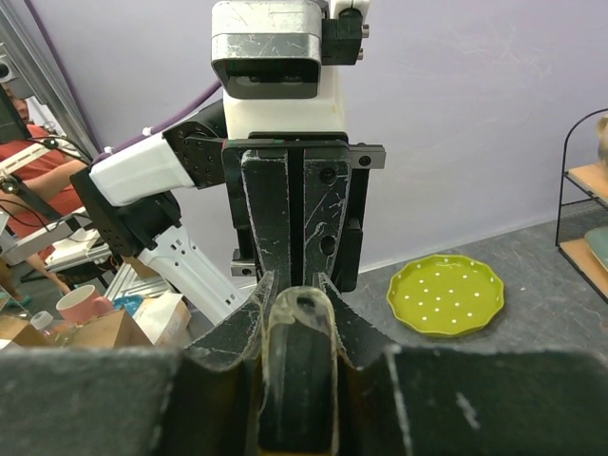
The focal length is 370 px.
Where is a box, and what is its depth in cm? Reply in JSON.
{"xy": [17, 332], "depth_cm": 48.5}
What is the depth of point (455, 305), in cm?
63.9
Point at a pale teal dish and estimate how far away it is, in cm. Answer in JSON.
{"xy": [596, 237], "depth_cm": 62.1}
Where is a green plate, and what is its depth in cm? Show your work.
Position in the image: (444, 294)
Opposite edges: (388, 295), (503, 295)
Apparent span = 503 − 388 = 115 px
Real span ≈ 19.2 cm
Depth = focal length × real span / apparent span = 370 × 19.2 / 115 = 61.8 cm
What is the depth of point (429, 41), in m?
0.628
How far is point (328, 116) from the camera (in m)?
0.176
